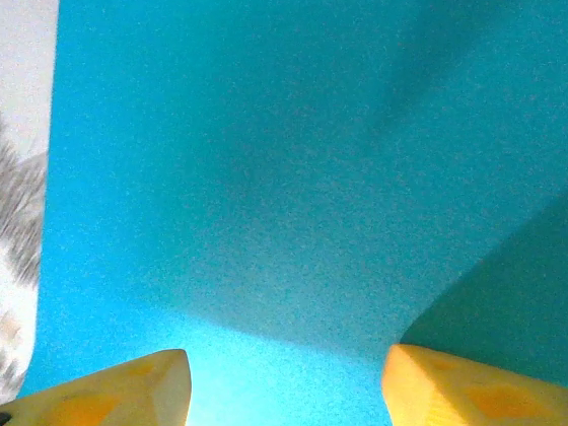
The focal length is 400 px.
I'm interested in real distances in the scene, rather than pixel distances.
- what is distance between pixel [160, 159] and pixel [264, 2]
- 1.7 inches
- Measure how far pixel [262, 82] and pixel [96, 67] are from each other.
- 1.8 inches
- how far away is pixel [114, 251] from the camera in this shot
- 4.4 inches
- Can you tell how far pixel [366, 137] is from the camera?
- 3.1 inches
- Distance of pixel [205, 395] from the lens?
- 4.4 inches
- Estimate the real-world distance between pixel [205, 395] and pixel [114, 251].
- 1.9 inches
